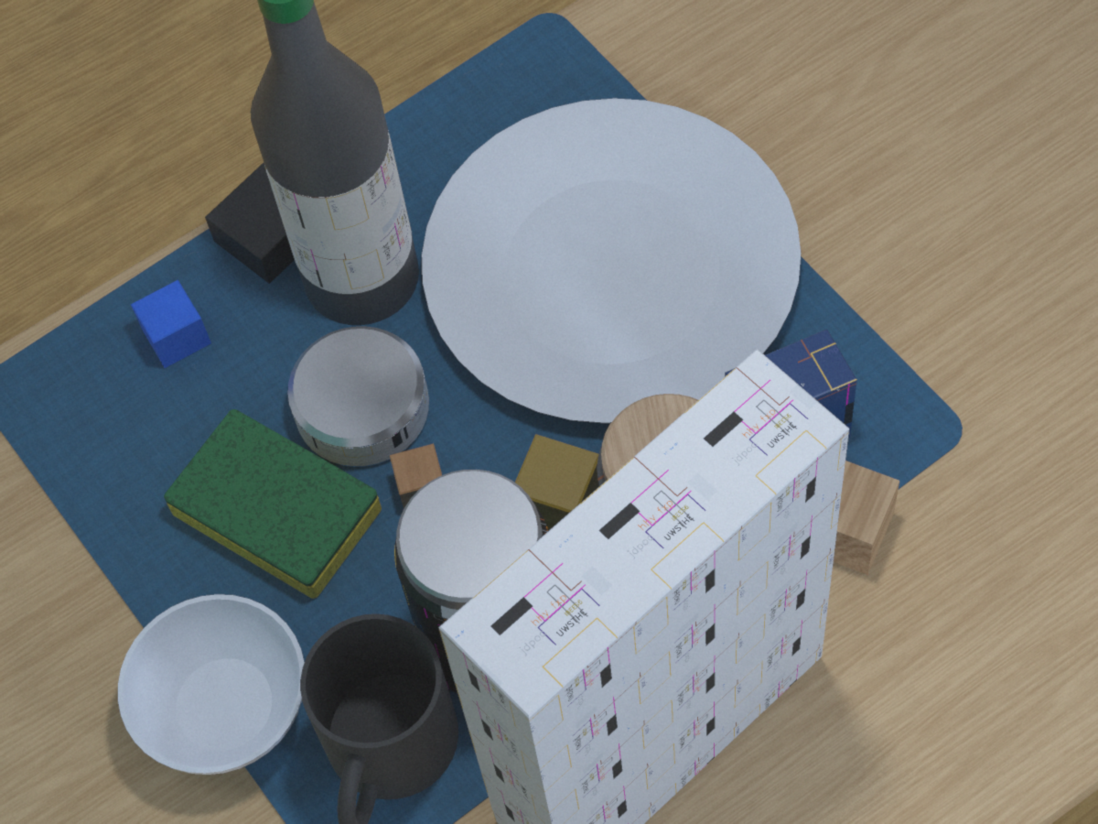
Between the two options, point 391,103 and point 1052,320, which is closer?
point 1052,320

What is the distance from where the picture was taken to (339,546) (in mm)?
1317

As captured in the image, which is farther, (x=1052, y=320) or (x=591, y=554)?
(x=1052, y=320)

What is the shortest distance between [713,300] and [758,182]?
0.282ft

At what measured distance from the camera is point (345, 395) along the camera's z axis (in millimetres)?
1351

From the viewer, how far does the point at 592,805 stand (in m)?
1.14

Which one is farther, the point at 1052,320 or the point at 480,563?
the point at 1052,320

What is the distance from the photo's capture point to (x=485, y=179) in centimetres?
143.9

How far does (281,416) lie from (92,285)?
1.04m

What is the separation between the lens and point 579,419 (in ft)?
4.41

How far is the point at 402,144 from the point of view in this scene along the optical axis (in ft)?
4.85

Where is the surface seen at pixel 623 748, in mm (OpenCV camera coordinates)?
(38, 171, 1114)

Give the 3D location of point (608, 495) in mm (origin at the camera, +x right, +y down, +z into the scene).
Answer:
(28, 39, 1020)

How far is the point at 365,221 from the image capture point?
1314mm

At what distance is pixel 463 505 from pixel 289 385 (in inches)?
8.69

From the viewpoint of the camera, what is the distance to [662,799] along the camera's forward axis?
48.91 inches

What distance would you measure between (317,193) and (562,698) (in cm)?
41.2
